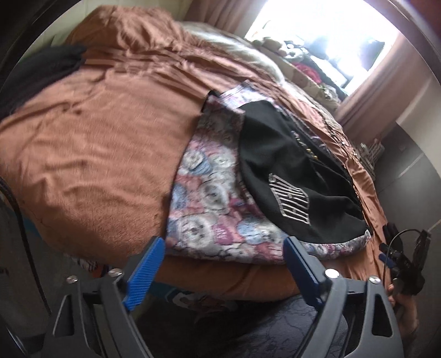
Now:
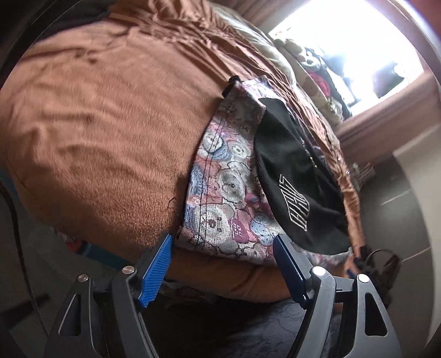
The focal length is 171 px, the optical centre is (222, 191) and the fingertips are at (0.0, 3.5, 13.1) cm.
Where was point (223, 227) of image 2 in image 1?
[205, 233]
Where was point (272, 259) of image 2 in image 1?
[263, 257]
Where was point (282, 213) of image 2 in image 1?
[272, 211]
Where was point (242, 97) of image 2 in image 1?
[217, 110]
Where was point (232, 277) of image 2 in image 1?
[224, 278]
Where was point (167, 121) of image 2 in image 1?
[149, 151]
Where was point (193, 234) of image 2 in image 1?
[176, 241]
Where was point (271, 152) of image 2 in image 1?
[256, 154]
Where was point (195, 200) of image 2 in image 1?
[177, 213]
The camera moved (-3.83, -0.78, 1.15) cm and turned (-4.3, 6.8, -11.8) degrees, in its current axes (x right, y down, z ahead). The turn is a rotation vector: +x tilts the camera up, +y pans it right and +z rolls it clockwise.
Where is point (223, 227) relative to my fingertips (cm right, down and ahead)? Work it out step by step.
In image 1: (205, 233)
Lens distortion: small
Without the rotation = (205, 233) rotated by (4.3, -6.8, 11.8) degrees = (178, 214)
Shift in x = 178 − 223 = -45 px
Pixels from centre = 178 − 222 = -44 px
Depth = (focal length × move right − pixels from centre × move ahead) / shift = (171 × (-3.83) − (-44) × 1.15) / (-45) = (-654.93 − (-50.6)) / (-45) = -604.33 / (-45) = 13.4 cm
Right of the camera = (x − centre x) × depth / focal length = (223 − 222) × 13.4 / 171 = 0.1 cm
Down from the camera = (y − centre y) × depth / focal length = (227 − 191) × 13.4 / 171 = 2.8 cm
From the fingertips = (right, down, depth) − fingertips = (0.1, 2.8, 13.4) − (0.0, 3.5, 13.1) = (0.1, -0.7, 0.3) cm
Between the fingers? yes
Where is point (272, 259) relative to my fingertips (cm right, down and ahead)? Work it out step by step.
In image 1: (263, 257)
Lens distortion: small
Without the rotation = (263, 257) rotated by (4.3, -6.8, 11.8) degrees = (229, 246)
Shift in x = 229 − 272 = -43 px
Pixels from centre = 229 − 222 = 7 px
Depth = (focal length × move right − pixels from centre × move ahead) / shift = (171 × (-3.83) − 7 × 1.15) / (-43) = (-654.93 − 8.05) / (-43) = -662.98 / (-43) = 15.4 cm
Right of the camera ≈ 4.9 cm
Down from the camera ≈ 6.7 cm
From the fingertips = (right, down, depth) − fingertips = (4.9, 6.7, 15.4) − (0.0, 3.5, 13.1) = (4.9, 3.2, 2.3) cm
Between the fingers? no
